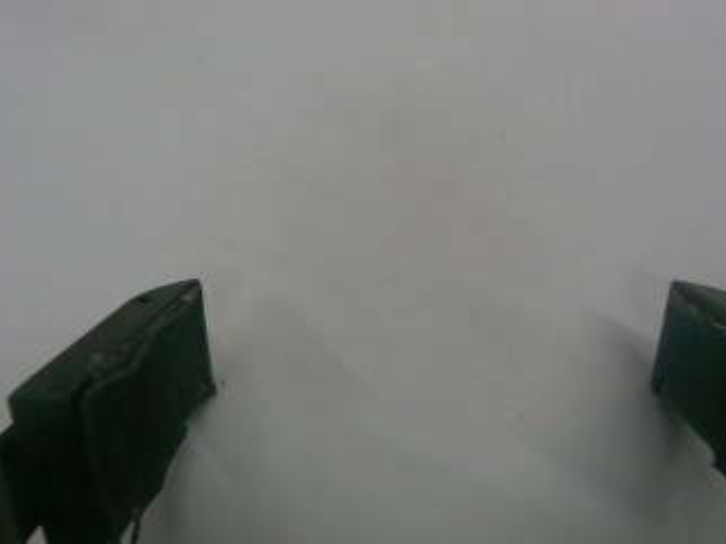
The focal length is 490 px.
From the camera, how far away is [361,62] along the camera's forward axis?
0.512 ft

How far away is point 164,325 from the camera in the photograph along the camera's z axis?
0.252 feet

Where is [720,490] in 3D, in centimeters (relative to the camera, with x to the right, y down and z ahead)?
(7.3, 4.5, 9.6)

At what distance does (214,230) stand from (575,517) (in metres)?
0.110

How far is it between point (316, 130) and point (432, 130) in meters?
0.034

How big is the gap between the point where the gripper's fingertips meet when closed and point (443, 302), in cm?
1.2

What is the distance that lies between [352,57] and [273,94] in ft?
0.093

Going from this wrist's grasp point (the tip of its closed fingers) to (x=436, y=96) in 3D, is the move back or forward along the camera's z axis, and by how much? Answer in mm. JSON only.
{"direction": "forward", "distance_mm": 37}

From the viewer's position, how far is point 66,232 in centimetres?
13.3

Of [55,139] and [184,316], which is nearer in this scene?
[184,316]

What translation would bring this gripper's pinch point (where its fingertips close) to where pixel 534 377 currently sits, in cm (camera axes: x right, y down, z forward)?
(2.6, 1.8, 0.3)

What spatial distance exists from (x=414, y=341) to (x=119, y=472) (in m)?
0.070

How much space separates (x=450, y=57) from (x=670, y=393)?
0.384 ft

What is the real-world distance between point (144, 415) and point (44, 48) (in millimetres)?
149

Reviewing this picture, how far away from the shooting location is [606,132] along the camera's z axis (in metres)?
0.141

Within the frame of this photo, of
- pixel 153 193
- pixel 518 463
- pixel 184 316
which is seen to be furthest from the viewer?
pixel 153 193

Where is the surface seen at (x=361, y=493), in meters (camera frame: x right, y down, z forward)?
(0.000, 0.047, 0.106)

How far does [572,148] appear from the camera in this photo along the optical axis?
13.9cm

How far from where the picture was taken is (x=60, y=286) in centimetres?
12.7

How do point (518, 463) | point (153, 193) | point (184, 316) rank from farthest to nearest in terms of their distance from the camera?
1. point (153, 193)
2. point (518, 463)
3. point (184, 316)

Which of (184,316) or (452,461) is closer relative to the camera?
(184,316)

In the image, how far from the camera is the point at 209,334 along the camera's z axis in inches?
4.74

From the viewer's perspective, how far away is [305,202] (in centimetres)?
13.6

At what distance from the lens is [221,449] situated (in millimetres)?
100

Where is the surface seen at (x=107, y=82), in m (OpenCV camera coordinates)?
(-0.079, -0.059, 0.156)

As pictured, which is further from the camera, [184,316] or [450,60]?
[450,60]

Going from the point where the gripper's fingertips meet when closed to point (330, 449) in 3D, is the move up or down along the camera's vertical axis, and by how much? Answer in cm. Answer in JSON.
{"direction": "down", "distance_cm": 3.3}
